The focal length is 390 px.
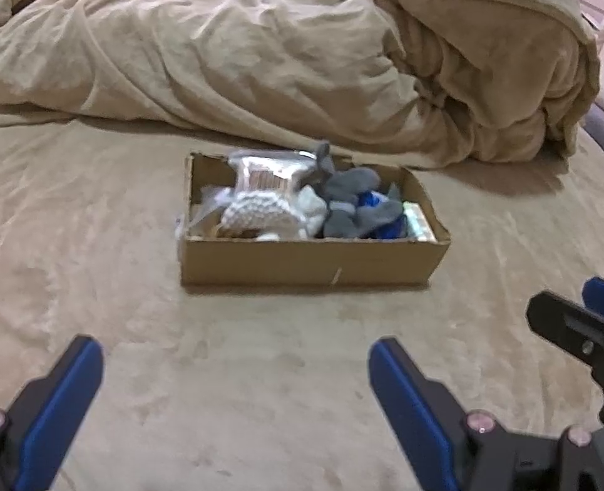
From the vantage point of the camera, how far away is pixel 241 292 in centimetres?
34.7

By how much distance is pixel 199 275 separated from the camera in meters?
0.330

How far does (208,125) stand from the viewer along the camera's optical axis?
50.4 cm

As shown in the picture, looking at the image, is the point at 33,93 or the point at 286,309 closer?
the point at 286,309

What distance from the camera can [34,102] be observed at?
469mm

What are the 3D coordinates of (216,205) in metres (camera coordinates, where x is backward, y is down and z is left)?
(-0.339, -0.037, 0.076)

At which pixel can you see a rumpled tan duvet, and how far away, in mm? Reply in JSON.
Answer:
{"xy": [266, 51], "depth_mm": 469}

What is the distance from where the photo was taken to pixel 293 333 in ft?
1.086

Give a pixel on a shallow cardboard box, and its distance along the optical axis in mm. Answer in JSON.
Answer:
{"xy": [307, 262], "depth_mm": 336}

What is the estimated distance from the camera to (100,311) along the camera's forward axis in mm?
300

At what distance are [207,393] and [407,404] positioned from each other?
226 millimetres

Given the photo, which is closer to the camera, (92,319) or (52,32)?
(92,319)

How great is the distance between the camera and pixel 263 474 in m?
0.252

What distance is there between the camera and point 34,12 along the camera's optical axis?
432 millimetres

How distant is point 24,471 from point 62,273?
315 millimetres

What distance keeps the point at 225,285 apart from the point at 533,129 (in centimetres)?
65.3

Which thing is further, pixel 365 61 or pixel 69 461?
pixel 365 61

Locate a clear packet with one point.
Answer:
(266,173)

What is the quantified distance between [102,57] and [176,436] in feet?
1.595

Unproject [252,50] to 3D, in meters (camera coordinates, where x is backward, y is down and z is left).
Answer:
(-0.466, -0.261, 0.058)
